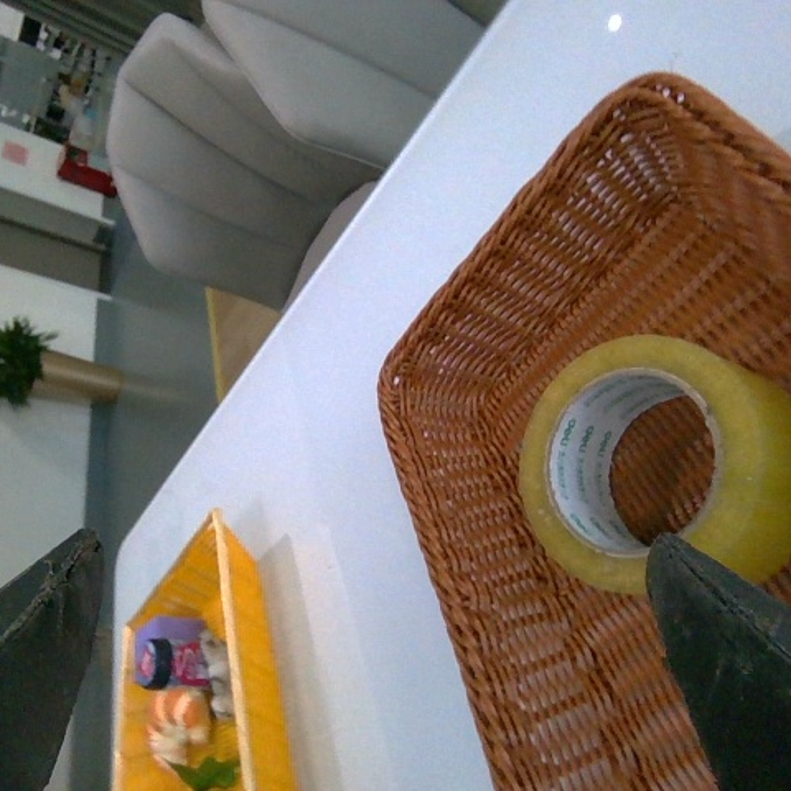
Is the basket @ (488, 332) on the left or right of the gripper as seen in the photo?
right
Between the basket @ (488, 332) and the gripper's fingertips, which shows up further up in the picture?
the basket @ (488, 332)
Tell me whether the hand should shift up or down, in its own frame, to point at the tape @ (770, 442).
down
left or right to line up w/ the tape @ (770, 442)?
right
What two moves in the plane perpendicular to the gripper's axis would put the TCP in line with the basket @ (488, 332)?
right: 0.095 m, down: 0.097 m
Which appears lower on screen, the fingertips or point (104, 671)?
point (104, 671)
